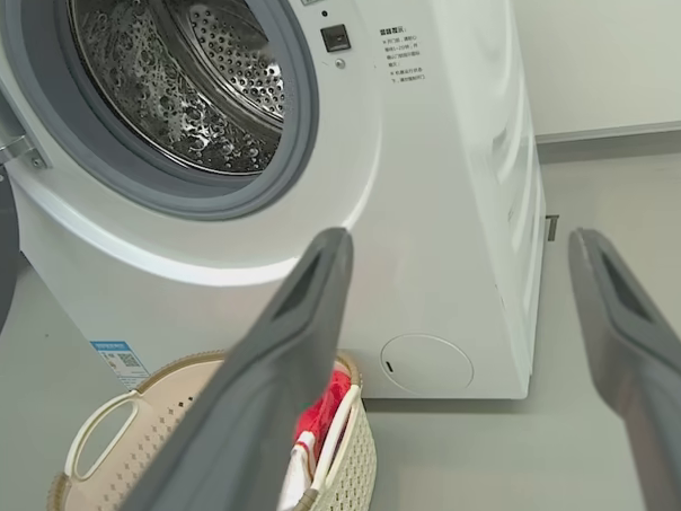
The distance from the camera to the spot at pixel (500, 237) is 20.9 inches.
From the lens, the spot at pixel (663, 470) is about 2.5 inches away.
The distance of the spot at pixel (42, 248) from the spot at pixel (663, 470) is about 29.1 inches.
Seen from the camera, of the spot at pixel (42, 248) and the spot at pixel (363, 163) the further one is the spot at pixel (42, 248).
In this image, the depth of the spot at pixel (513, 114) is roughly 26.0 inches.
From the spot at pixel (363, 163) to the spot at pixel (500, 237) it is 6.0 inches.
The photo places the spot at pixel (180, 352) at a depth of 29.3 inches.
